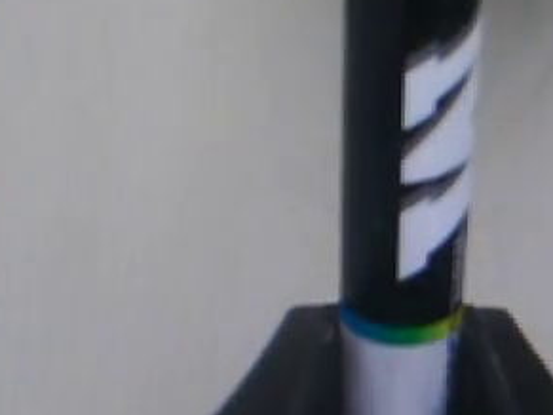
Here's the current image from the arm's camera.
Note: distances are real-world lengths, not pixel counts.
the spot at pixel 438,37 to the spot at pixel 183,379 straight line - 7.7 in
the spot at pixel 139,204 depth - 9.3 in
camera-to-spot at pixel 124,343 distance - 10.4 in
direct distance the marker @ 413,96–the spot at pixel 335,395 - 1.3 in
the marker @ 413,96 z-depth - 3.6 in
